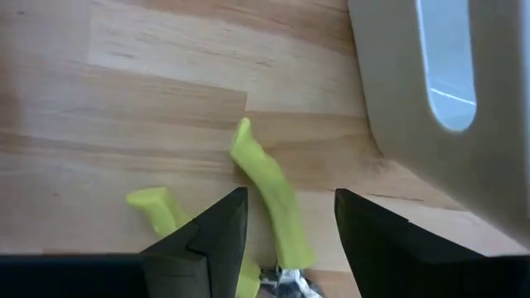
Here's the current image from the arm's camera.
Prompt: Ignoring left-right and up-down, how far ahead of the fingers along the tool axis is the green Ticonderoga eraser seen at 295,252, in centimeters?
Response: 1.0 cm

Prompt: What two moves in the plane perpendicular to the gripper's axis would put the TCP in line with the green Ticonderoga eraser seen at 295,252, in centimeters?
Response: 0.3 cm to the right / 3.6 cm down

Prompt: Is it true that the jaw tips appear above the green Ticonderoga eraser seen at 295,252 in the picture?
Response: yes

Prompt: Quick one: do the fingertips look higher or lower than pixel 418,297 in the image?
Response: higher

